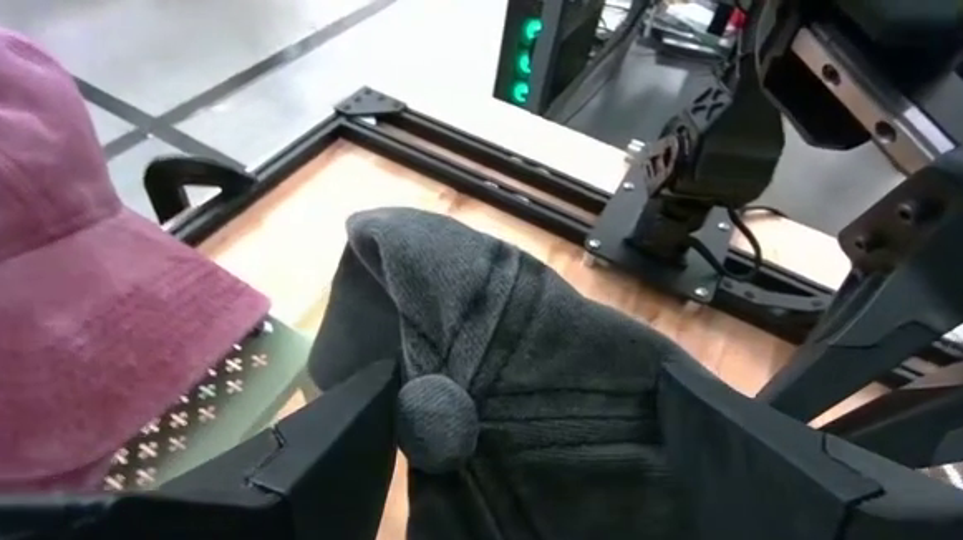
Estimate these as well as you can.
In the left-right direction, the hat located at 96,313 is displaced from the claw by 14.5 centimeters to the left.
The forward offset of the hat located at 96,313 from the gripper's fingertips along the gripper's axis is 7.7 centimeters.
